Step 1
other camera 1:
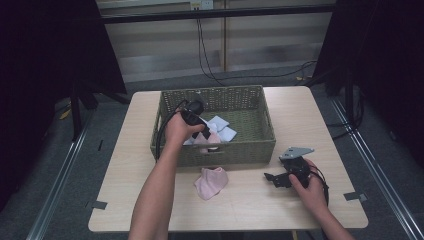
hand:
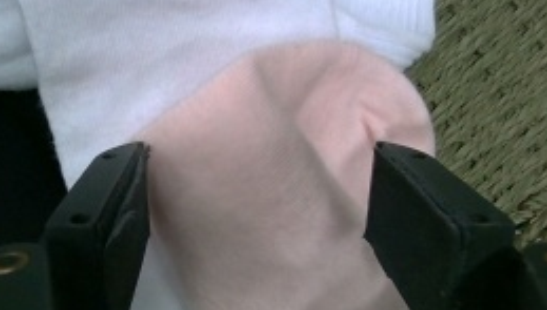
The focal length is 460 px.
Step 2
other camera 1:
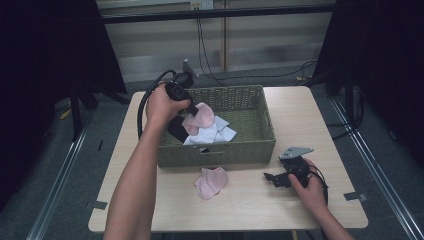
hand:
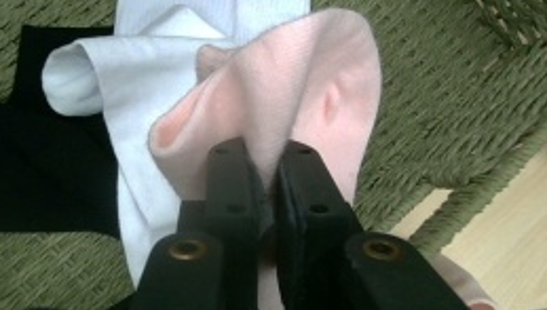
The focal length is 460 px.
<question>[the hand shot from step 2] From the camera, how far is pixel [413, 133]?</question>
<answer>~32 centimeters</answer>
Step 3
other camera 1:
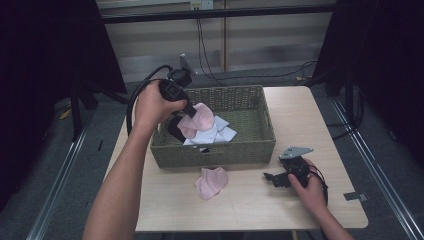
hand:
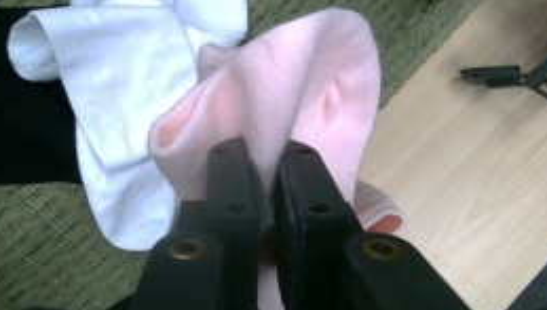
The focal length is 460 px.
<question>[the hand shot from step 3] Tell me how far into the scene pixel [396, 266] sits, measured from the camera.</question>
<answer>~7 centimeters</answer>
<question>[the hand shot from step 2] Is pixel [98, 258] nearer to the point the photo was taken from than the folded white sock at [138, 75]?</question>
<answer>No</answer>
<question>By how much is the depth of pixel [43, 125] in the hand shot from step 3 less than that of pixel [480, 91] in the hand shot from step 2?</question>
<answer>5 centimeters</answer>
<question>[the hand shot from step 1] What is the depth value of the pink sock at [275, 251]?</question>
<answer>~11 centimeters</answer>
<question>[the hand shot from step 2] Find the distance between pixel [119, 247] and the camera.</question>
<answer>~26 centimeters</answer>
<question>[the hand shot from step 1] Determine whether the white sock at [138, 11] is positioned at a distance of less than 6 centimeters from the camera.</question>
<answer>No</answer>
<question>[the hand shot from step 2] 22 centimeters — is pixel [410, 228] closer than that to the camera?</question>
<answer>No</answer>
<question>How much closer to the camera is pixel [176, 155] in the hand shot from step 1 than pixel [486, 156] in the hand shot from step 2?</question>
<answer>12 centimeters</answer>
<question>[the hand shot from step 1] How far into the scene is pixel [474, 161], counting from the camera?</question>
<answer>~18 centimeters</answer>
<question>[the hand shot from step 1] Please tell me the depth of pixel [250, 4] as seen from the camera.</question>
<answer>~12 centimeters</answer>
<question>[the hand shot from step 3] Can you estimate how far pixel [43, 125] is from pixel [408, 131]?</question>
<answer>~26 centimeters</answer>
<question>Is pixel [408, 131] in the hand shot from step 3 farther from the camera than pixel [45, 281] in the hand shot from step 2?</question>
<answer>Yes</answer>
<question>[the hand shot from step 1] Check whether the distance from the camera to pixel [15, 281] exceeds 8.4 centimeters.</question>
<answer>No</answer>
